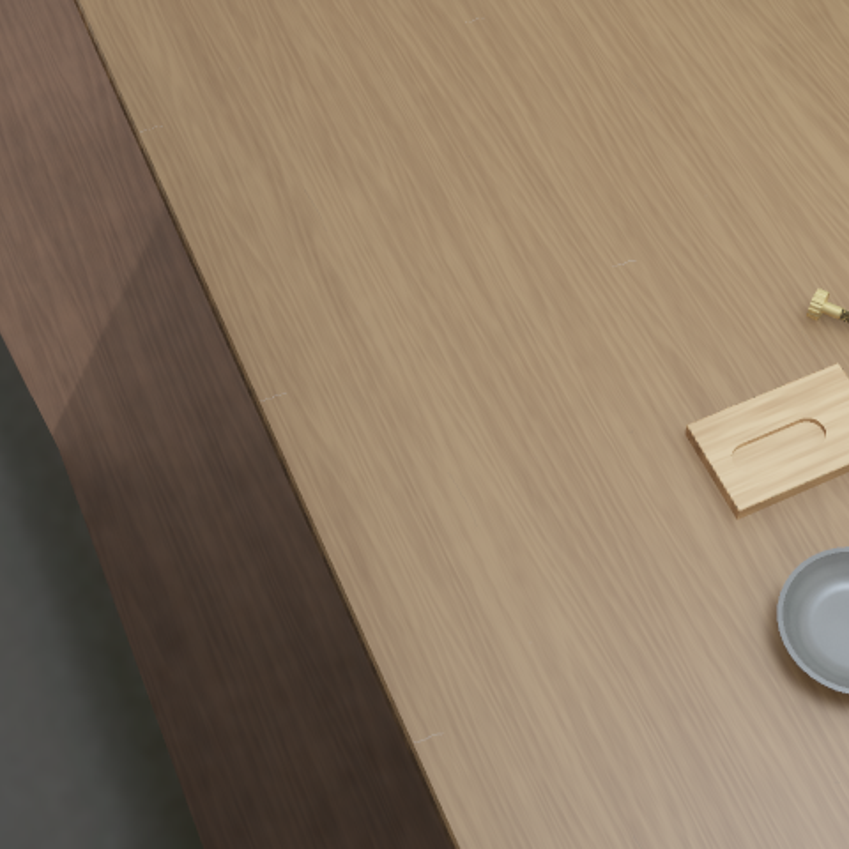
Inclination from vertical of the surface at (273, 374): 90°
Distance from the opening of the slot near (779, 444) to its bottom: 0.5 centimetres
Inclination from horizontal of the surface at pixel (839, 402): 0°
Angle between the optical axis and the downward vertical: 32°
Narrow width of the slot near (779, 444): 2.1 centimetres
